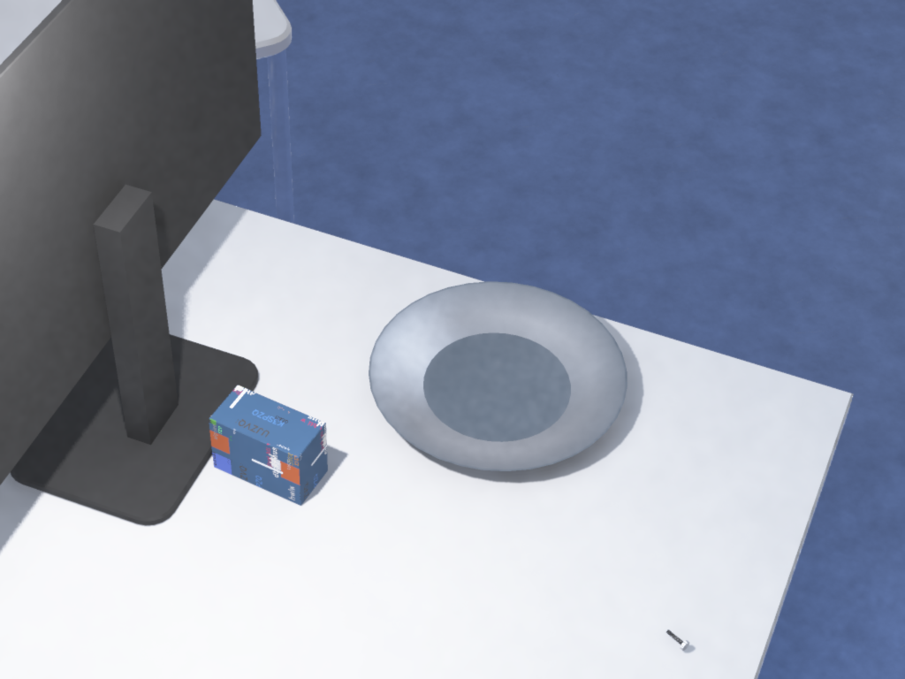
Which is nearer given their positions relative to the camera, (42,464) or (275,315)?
(42,464)

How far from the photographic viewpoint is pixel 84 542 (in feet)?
5.181

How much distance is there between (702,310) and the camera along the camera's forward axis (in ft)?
9.276

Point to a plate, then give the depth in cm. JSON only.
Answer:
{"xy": [498, 376], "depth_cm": 173.0}

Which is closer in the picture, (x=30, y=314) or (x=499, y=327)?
(x=30, y=314)

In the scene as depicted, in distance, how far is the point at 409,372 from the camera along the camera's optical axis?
1724 millimetres

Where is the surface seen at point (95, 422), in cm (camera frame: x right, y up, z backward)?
(-33.9, -7.8, -166.6)

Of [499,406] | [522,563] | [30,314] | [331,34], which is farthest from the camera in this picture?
[331,34]

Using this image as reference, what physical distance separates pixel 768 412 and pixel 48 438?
69.2 cm

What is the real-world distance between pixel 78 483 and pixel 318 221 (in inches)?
54.41

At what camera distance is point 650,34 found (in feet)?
10.971

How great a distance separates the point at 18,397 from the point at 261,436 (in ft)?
0.795

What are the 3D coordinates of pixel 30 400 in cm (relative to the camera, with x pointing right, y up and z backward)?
(-34.8, -5.0, -144.7)

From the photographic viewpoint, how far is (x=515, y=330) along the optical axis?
1773 millimetres

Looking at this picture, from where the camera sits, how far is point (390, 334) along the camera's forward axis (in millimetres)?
1741

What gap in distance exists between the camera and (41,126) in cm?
133.4

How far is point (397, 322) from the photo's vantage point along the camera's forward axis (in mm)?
1752

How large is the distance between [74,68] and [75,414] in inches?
16.82
